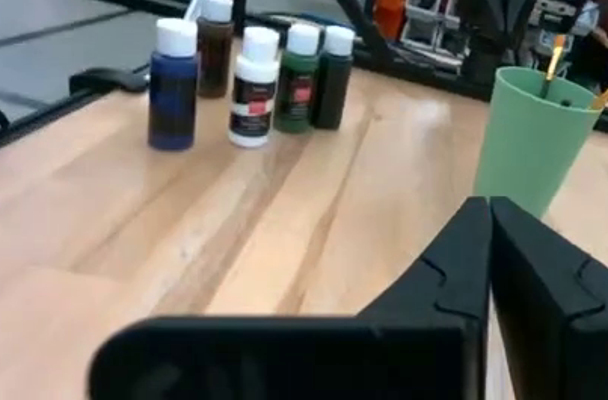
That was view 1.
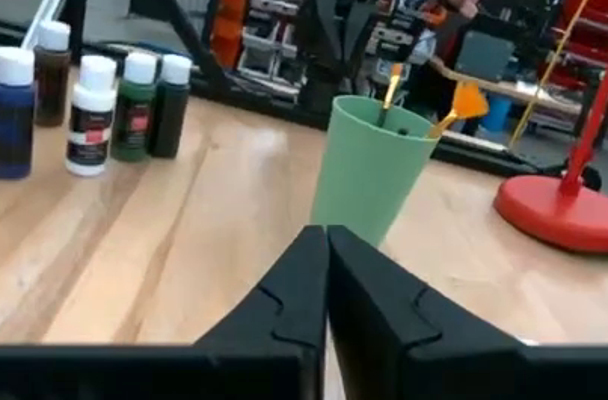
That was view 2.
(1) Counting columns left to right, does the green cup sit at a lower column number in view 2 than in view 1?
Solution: Yes
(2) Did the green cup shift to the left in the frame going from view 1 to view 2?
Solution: Yes
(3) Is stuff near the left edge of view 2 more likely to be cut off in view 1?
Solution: No
